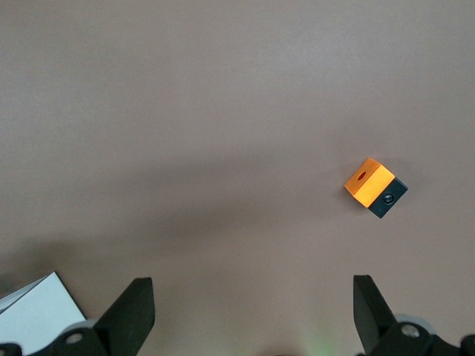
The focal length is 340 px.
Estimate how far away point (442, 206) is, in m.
0.659
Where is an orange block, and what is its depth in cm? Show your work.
Pixel: (372, 178)
Edges: (354, 198), (383, 166)
Size in pixels = sqrt((383 - 354)^2 + (198 - 166)^2) = 43 px
Actual size: about 7.2 cm
Depth = focal length * actual size / size in pixels = 340 * 7.2 / 43 = 56.9 cm
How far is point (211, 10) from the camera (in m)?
0.586
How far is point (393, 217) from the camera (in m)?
0.660
